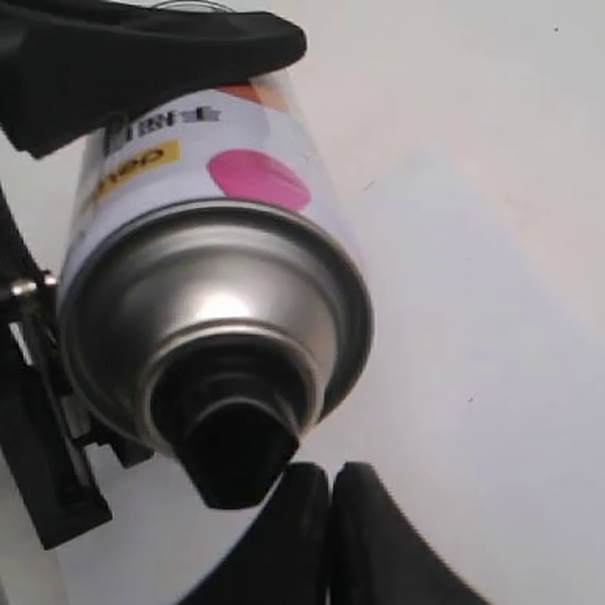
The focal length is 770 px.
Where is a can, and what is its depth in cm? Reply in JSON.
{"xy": [210, 221], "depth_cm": 13.6}
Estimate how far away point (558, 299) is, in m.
0.301
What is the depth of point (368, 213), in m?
0.348
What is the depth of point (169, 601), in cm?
28.6
